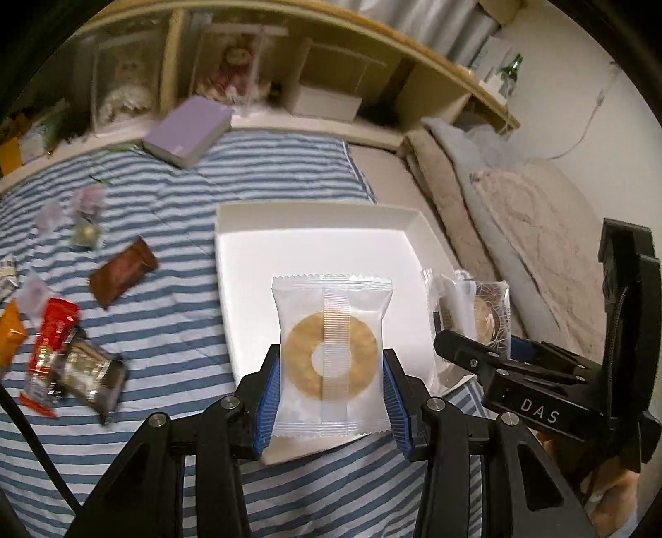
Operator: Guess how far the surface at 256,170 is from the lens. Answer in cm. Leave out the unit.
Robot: 35.0
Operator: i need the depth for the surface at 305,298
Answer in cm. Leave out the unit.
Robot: 10.7
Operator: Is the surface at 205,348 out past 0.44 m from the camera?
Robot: No
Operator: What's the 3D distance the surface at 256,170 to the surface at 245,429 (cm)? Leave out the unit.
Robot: 37.0
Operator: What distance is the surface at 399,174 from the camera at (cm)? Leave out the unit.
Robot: 52.1
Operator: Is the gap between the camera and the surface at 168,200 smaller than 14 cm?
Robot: No
